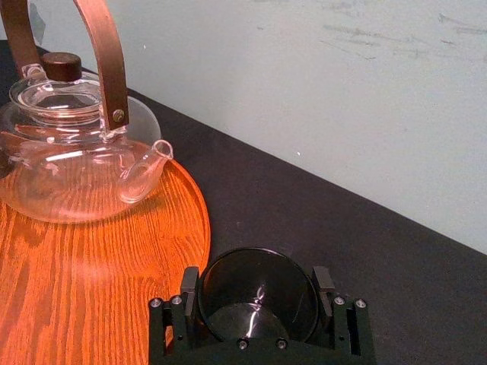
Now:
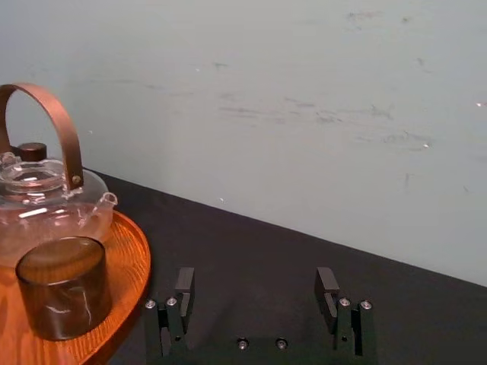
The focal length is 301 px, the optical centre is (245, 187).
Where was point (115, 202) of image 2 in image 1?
[169, 155]
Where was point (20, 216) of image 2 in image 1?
[47, 159]
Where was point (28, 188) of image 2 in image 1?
[57, 119]
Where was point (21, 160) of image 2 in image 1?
[47, 77]
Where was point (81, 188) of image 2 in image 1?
[124, 128]
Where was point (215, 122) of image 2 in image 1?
[311, 47]
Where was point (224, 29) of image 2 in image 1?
out of view
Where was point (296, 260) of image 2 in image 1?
[400, 260]
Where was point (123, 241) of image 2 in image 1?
[175, 198]
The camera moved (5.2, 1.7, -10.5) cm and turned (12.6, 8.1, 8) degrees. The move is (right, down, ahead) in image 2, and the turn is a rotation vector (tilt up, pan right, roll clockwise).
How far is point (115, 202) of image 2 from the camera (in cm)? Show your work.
Match in image 1: (169, 155)
Lens distortion: small
Without the rotation = (169, 155) rotated by (-12.6, -8.1, -8) degrees = (122, 236)
Disparity in y = 236 - 202 = 34 px
Pixels from centre = 236 - 187 = 49 px
Depth = (focal length * move down - pixels from centre * move ahead) / disparity = (301 * 1.7 - 49 * (-10.5)) / 34 = (511.7 - (-514.5)) / 34 = 1026.2 / 34 = 30.2 cm
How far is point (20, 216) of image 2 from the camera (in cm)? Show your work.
Match in image 1: (47, 159)
Lens distortion: small
Without the rotation = (47, 159) rotated by (-12.6, -8.1, -8) degrees = (-22, 261)
Disparity in y = 261 - 216 = 45 px
Pixels from centre = 261 - 187 = 74 px
Depth = (focal length * move down - pixels from centre * move ahead) / disparity = (301 * 1.7 - 74 * (-10.5)) / 45 = (511.7 - (-777)) / 45 = 1288.7 / 45 = 28.6 cm
